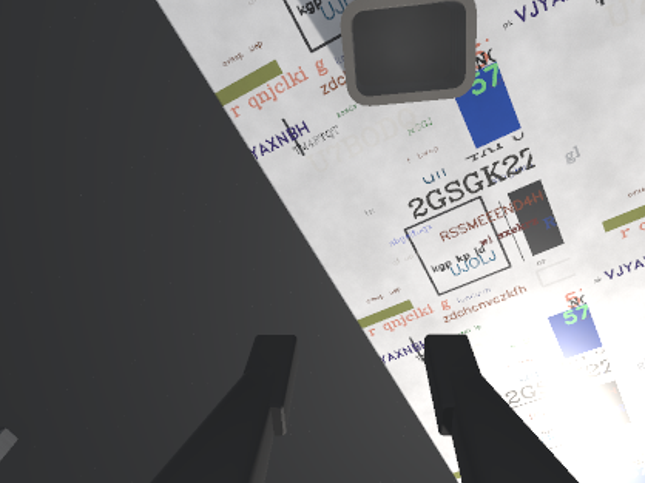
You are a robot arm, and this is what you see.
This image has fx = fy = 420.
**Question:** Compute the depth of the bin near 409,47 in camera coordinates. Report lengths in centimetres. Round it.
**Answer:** 32

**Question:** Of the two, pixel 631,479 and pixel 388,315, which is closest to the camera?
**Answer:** pixel 388,315

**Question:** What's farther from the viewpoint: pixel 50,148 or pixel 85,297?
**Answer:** pixel 85,297

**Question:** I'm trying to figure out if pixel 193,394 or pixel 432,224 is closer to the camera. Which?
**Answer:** pixel 432,224

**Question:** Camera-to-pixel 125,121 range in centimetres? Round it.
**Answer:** 112

